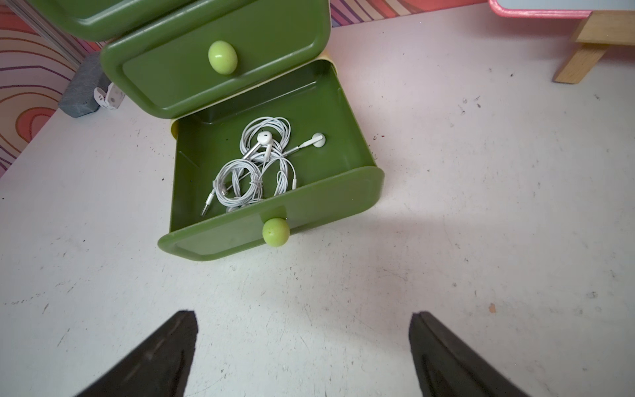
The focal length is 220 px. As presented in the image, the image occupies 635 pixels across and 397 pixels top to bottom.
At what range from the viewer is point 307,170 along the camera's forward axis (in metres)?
0.26

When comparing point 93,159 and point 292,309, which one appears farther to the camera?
point 93,159

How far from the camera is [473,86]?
258 mm

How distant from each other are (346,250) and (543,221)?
0.534 feet

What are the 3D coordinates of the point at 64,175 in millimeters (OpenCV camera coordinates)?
(-425, -37, 390)

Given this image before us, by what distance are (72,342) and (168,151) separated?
0.796 feet

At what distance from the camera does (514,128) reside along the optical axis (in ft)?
0.73

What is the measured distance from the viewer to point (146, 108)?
22.4 centimetres

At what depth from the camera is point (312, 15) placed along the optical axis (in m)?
0.19

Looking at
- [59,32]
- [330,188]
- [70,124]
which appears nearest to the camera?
[330,188]

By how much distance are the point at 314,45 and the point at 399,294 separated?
22.3cm

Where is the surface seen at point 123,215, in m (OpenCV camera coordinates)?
(-0.254, 0.023, 0.309)

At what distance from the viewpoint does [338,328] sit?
187 millimetres

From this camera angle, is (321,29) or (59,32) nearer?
(321,29)

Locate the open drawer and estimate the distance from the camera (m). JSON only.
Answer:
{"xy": [344, 195], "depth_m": 0.182}

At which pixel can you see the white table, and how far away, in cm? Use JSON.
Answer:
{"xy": [481, 213], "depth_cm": 19.8}

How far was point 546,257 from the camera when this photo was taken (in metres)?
0.17

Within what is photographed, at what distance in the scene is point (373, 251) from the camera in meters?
0.21

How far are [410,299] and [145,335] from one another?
0.26 metres
